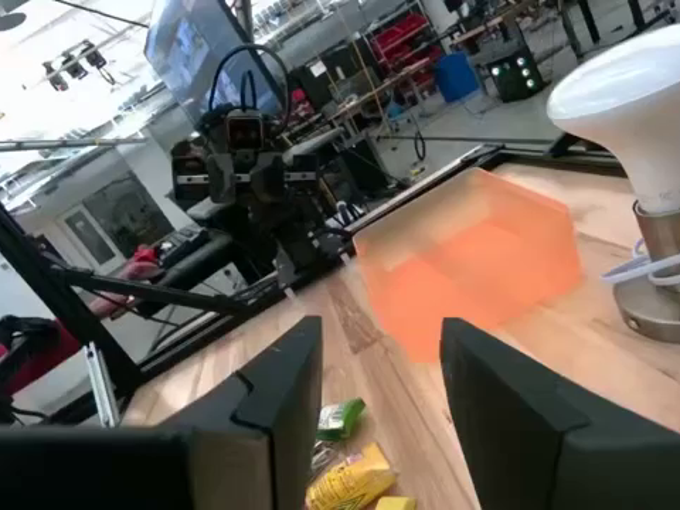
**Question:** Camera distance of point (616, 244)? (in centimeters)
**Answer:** The depth is 41.8 cm.

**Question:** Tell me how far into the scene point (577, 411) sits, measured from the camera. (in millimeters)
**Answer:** Estimated at 62 mm.

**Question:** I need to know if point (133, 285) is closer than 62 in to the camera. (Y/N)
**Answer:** Y.

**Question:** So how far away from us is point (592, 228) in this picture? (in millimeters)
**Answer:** Point (592, 228) sits about 459 mm away.

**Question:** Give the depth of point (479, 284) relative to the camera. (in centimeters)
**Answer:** That's 38.6 cm.

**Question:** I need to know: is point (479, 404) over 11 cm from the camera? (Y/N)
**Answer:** N.

